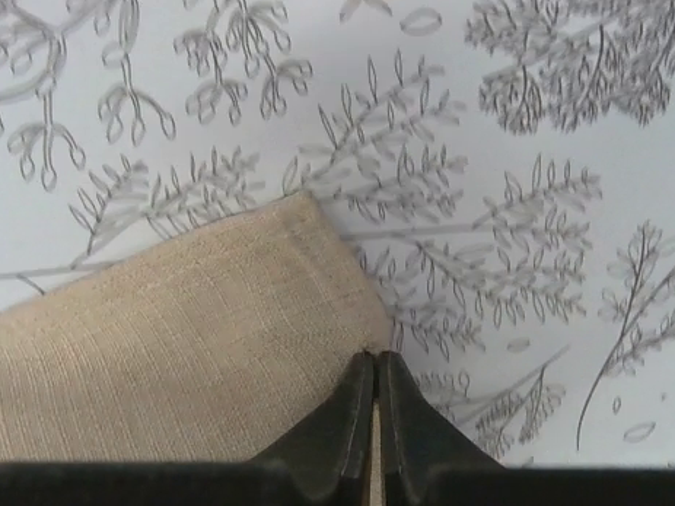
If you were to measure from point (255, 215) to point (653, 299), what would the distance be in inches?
4.20

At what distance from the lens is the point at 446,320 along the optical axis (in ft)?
0.490

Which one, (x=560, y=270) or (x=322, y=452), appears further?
(x=560, y=270)

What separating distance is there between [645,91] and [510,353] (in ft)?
0.242

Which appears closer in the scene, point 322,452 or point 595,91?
point 322,452

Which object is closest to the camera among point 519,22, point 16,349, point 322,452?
point 322,452

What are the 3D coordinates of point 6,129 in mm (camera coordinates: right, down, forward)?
(-79, -29, 145)

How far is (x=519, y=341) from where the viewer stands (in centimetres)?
15.0

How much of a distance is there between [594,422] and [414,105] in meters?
0.099

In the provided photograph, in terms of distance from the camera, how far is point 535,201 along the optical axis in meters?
0.143

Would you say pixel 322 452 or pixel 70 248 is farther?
pixel 70 248

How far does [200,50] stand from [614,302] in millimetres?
122

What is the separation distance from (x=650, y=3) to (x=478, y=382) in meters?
0.103

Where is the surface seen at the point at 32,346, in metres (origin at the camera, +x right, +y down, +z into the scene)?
(-0.081, 0.025, 0.157)

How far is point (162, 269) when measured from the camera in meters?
0.150

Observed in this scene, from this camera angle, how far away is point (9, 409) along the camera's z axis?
16.1cm

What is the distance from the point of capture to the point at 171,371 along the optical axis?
155mm

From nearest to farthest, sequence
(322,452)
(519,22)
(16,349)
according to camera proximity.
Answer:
(322,452) → (519,22) → (16,349)

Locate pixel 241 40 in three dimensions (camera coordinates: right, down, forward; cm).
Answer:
(-2.2, -5.0, 14.0)

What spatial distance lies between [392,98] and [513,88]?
0.029 meters

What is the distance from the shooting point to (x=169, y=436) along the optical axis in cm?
16.2

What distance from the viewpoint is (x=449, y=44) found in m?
0.138

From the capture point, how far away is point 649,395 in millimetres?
151
